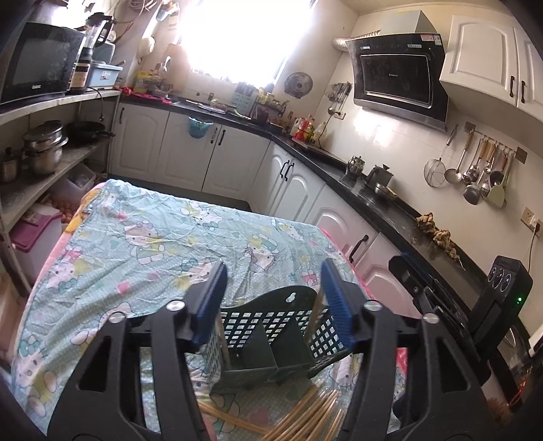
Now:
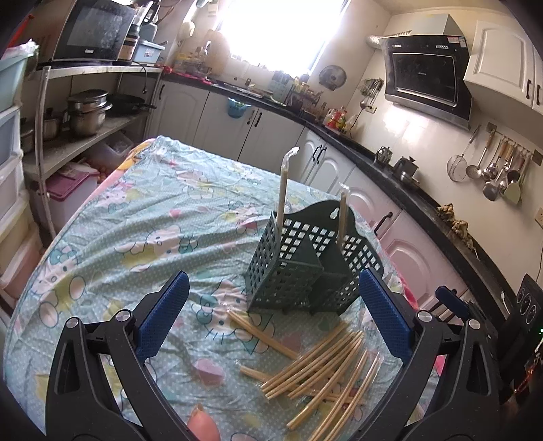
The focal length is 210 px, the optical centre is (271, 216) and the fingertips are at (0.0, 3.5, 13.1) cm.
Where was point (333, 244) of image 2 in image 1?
[292, 322]
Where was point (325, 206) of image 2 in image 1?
[280, 293]
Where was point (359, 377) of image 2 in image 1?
[333, 437]
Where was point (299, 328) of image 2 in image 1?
[265, 403]
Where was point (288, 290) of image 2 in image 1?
[246, 380]
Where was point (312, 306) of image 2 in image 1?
[278, 379]
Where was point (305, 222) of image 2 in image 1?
[257, 311]
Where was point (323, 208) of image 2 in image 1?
[277, 295]
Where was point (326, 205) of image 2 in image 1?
[280, 292]
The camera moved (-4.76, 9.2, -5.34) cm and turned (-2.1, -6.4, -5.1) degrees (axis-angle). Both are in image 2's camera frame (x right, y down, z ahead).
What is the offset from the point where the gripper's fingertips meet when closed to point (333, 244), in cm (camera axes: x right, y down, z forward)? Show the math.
Same point in image 1: (292, 322)
Lens distortion: too large to triangulate
Depth ≈ 30.1 cm
Right of the camera ≈ 9.2 cm
Down from the camera ≈ 4.1 cm
Offset = (right, down, depth) − fingertips = (9.2, 4.1, 30.1) − (0.0, 3.5, 13.1) = (9.2, 0.6, 17.0) cm
Between the fingers? no
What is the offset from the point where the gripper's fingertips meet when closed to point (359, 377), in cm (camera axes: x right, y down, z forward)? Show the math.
Same point in image 1: (333, 437)
Lens distortion: too large to triangulate
Depth ≈ 22.2 cm
Right of the camera ≈ 13.2 cm
Down from the camera ≈ 24.1 cm
Offset = (right, down, depth) − fingertips = (13.2, 24.1, 22.2) − (0.0, 3.5, 13.1) = (13.2, 20.6, 9.1) cm
Between the fingers? no
